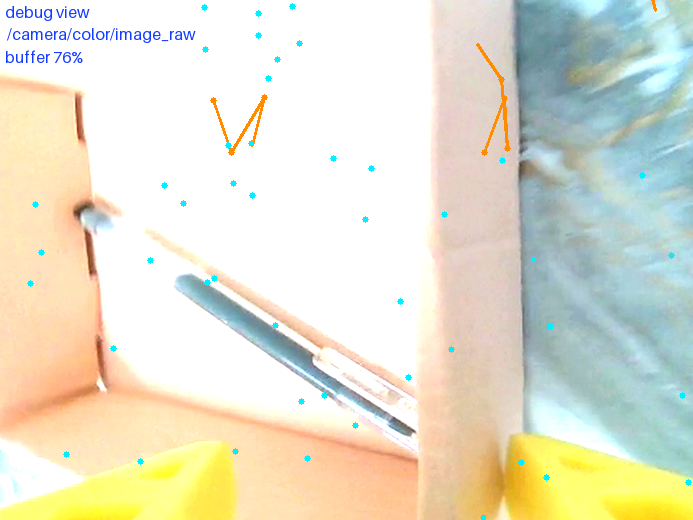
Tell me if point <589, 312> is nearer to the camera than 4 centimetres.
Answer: no
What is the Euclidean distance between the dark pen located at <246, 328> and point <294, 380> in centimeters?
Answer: 1.8
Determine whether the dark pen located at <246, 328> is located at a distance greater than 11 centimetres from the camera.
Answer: yes
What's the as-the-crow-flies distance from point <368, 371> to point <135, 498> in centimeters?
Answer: 6.7
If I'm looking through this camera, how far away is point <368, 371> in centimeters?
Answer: 13.2
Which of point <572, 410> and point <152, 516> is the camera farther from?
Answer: point <572, 410>
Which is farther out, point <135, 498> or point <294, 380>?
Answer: point <294, 380>
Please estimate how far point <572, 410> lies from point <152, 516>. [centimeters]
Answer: 7.6
